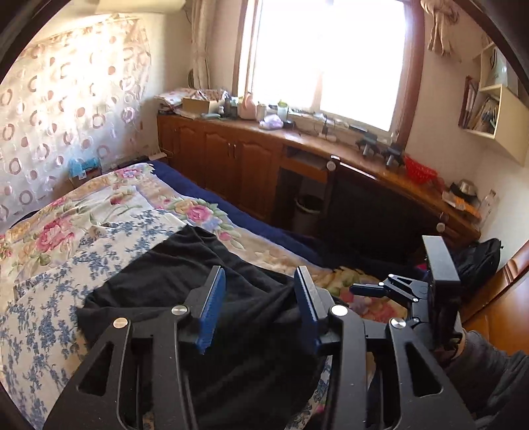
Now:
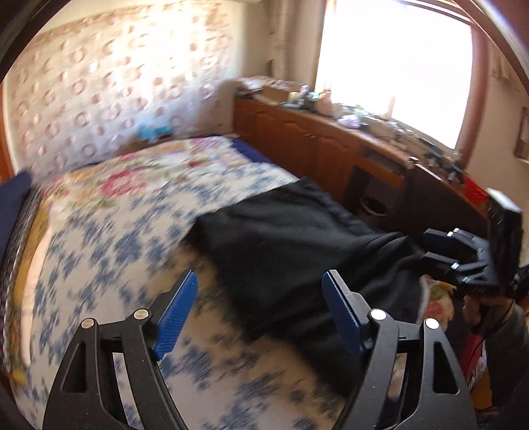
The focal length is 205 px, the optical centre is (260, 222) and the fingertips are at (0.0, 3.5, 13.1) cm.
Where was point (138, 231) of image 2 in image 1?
[50, 314]
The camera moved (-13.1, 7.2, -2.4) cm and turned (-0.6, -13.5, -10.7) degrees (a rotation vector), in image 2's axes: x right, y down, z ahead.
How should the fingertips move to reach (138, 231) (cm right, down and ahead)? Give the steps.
In image 1: (50, 314)
Lens distortion: too large to triangulate
Depth by eye ≈ 26.7 cm
Right of the camera ≈ -18.3 cm
Down from the camera ≈ 1.3 cm
Offset = (right, down, depth) - fingertips = (-18.3, 1.3, 26.7) - (0.0, 3.5, 13.1) = (-18.3, -2.2, 13.6) cm
Between the fingers? no
